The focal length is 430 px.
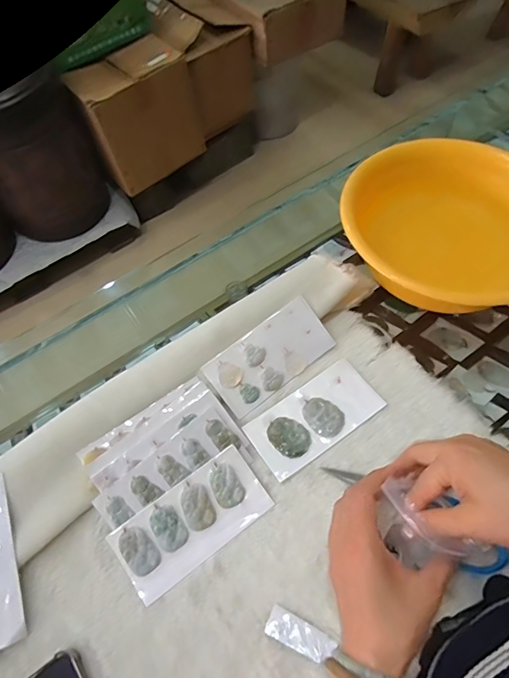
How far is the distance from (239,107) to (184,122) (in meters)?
0.320

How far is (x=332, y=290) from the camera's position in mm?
557

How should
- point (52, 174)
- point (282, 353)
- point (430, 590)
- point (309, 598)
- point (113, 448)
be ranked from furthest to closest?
point (52, 174) → point (282, 353) → point (113, 448) → point (309, 598) → point (430, 590)

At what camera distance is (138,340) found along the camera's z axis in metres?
0.767

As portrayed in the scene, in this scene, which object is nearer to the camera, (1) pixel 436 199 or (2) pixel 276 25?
(1) pixel 436 199

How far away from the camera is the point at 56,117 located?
150.5cm

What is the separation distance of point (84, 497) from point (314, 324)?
33.1cm

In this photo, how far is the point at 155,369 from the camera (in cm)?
51.3

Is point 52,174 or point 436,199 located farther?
point 52,174

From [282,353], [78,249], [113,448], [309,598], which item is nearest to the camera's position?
[309,598]

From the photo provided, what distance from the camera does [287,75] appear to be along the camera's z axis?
1896mm

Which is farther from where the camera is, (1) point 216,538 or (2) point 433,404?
(2) point 433,404

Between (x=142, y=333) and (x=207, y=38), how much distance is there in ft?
4.392

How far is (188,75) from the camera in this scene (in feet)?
4.959

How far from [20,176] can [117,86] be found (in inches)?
17.85

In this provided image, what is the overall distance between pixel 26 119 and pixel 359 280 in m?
1.384

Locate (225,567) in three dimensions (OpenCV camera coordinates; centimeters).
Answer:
(-2.9, 22.8, 43.4)

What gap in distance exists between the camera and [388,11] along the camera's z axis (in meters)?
2.100

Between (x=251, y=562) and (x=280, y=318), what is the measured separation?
272 millimetres

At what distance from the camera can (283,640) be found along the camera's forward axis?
39.7cm

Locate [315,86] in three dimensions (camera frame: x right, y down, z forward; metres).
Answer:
(0.310, -1.292, 2.225)

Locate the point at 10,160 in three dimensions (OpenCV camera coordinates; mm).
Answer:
(-818, -598, 1456)

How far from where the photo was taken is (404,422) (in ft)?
1.634
